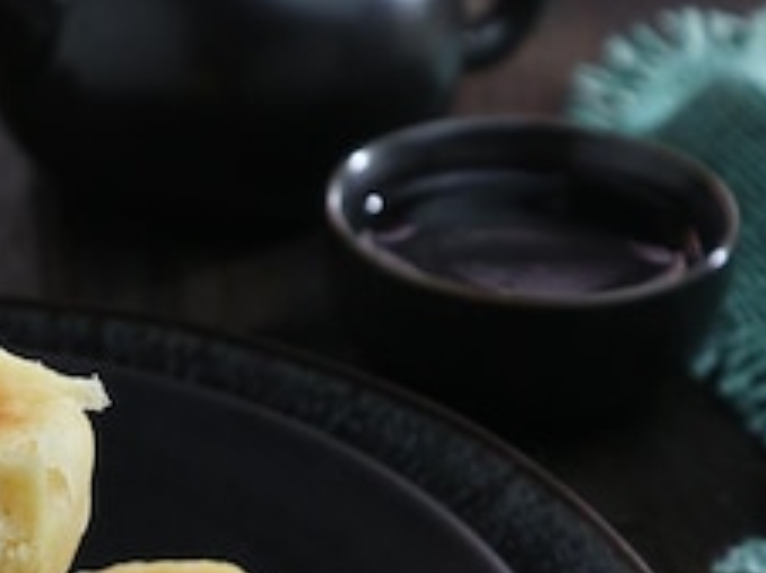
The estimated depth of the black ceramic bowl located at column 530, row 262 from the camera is 86.6 centimetres.
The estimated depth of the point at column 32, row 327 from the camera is 80.8 centimetres.
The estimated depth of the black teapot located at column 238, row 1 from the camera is 89.9 centimetres.
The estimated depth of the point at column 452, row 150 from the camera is 88.8 centimetres.
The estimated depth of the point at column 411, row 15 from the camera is 91.4 centimetres.
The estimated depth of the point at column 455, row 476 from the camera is 77.3 centimetres.
